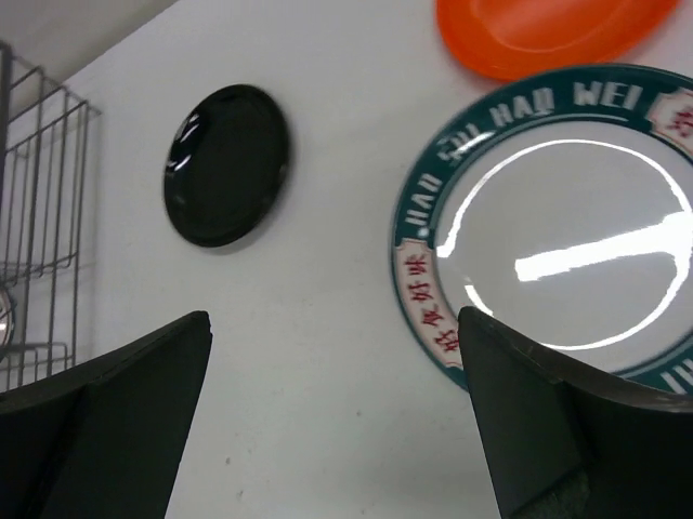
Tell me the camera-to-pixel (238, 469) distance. 33.8 centimetres.
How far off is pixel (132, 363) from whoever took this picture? 9.6 centimetres.
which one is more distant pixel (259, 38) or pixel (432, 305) Pixel (259, 38).
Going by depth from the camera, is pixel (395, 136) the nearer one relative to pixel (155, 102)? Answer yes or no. Yes.
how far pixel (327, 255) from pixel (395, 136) 10.2 centimetres.
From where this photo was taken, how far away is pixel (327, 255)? 32.9 centimetres.
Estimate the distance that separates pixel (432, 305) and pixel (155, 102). 39.1 centimetres.
